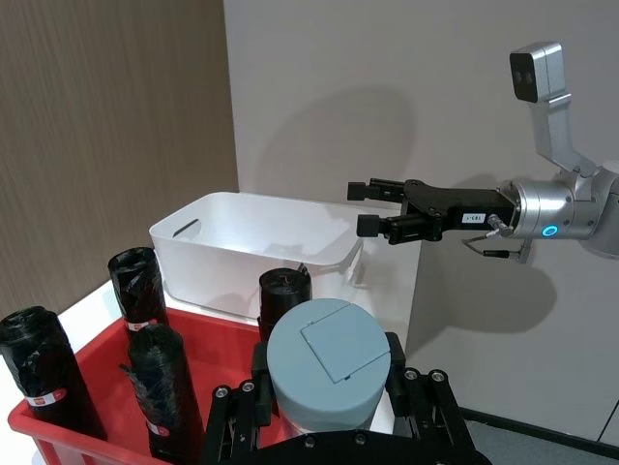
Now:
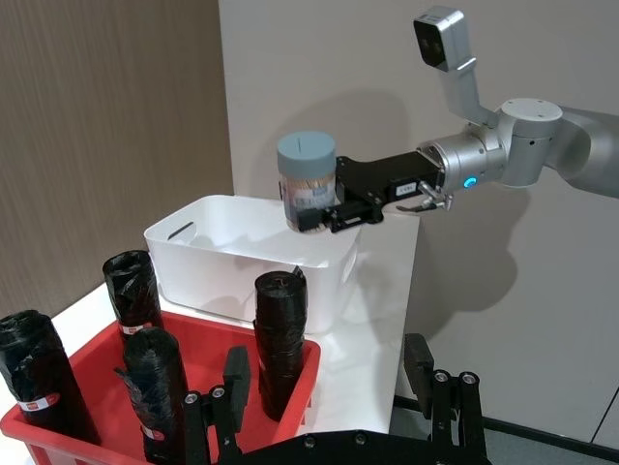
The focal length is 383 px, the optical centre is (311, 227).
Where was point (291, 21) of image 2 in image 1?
[296, 18]
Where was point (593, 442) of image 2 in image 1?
[600, 440]
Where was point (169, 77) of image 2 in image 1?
[174, 75]
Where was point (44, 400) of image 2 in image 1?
[51, 396]
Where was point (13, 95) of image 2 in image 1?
[19, 93]
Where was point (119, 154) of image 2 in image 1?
[124, 152]
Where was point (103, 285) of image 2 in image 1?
[109, 282]
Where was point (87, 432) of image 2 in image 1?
[93, 428]
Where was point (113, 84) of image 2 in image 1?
[118, 82]
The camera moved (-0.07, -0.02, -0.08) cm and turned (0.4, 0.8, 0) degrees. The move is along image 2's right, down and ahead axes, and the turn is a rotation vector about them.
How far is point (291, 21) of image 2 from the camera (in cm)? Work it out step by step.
In image 1: (296, 18)
Lens distortion: small
Without the rotation = (296, 18) rotated by (-0.4, -0.8, 0) degrees = (291, 21)
Parallax in x = 291 - 291 = 0 px, too small to triangulate
Depth by eye ~ 82.2 cm
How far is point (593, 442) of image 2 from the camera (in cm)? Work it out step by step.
In image 1: (600, 440)
Lens distortion: small
Without the rotation = (600, 440) rotated by (-0.4, -0.8, 0) degrees = (593, 441)
Parallax in y = 441 - 442 = -1 px, too small to triangulate
Depth by eye ~ 106.8 cm
